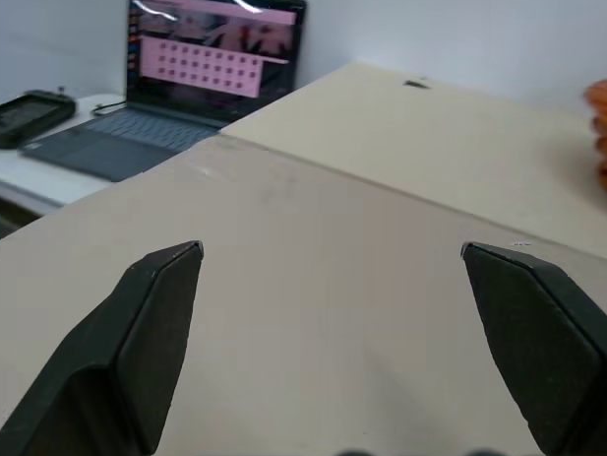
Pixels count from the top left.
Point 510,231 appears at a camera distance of 27.8 cm.
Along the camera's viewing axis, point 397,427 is 14.1 cm out.
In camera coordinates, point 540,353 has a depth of 7.2 cm.
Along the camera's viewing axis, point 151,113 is 78.7 cm out.
